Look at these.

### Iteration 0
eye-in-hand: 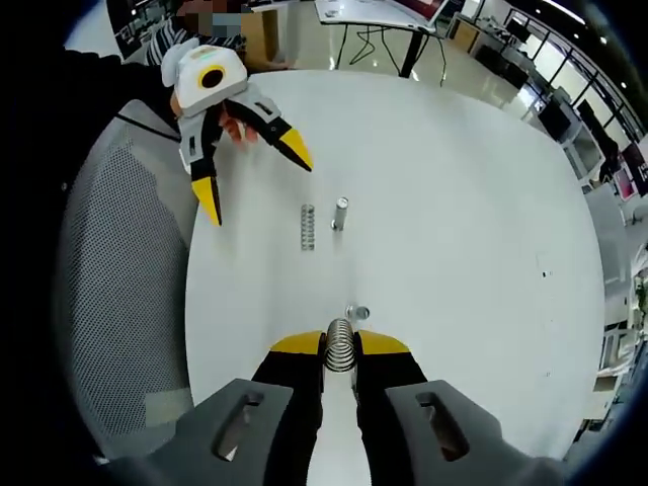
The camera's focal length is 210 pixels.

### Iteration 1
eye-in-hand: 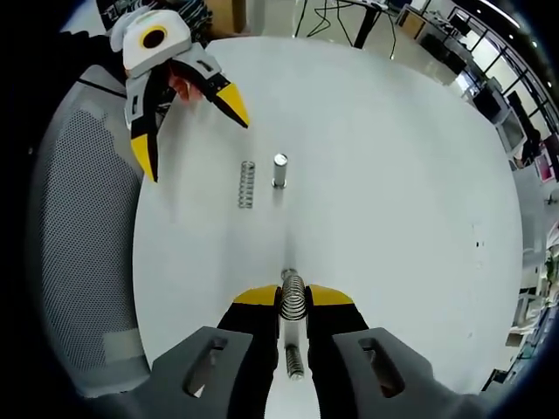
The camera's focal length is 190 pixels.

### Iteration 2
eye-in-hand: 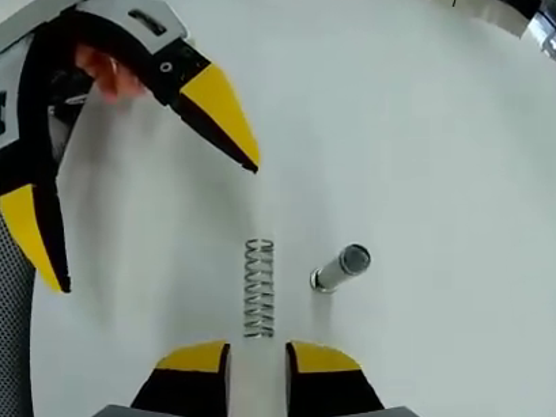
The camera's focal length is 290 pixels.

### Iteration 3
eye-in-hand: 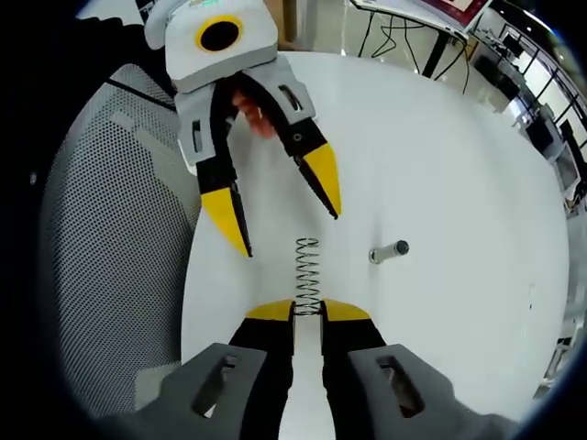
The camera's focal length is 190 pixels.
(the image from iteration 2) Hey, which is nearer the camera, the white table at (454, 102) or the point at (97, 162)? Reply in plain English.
Looking at the white table at (454, 102) and the point at (97, 162), what sits nearer the lens is the point at (97, 162).
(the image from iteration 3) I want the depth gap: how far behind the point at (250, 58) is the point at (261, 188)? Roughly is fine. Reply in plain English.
The extra depth of the point at (261, 188) over the point at (250, 58) is 4 inches.
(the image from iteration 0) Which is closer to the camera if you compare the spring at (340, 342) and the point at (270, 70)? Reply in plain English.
Looking at the spring at (340, 342) and the point at (270, 70), the camera sits closer to the spring at (340, 342).
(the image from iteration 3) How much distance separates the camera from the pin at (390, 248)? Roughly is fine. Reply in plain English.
The image puts the pin at (390, 248) at a depth of 5 inches.
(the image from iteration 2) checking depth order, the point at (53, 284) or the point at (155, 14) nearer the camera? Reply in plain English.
Checking the point at (53, 284) against the point at (155, 14), the one with less depth is the point at (53, 284).
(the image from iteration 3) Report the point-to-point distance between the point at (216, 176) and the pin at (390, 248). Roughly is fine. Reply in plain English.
The point at (216, 176) and the pin at (390, 248) are 5 inches apart.
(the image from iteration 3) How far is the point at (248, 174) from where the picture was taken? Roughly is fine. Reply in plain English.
Relative to the camera, the point at (248, 174) sits at a depth of 8 inches.
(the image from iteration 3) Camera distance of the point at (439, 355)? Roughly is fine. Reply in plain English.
The point at (439, 355) has a depth from the camera of 6 inches.
